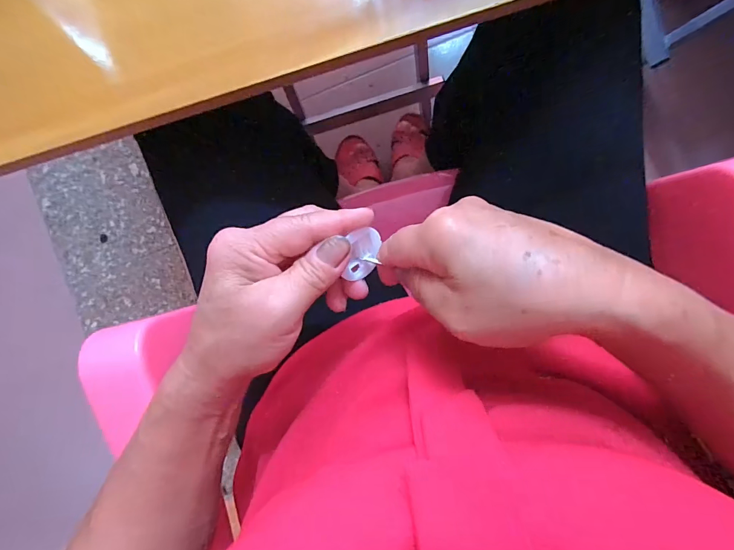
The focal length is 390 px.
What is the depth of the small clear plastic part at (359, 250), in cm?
22.6
